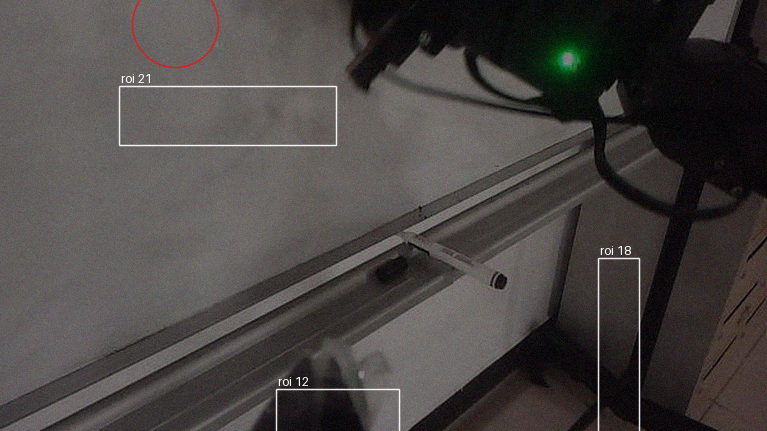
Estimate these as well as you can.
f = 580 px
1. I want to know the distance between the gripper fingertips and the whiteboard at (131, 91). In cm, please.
About 30.5 cm straight-line.
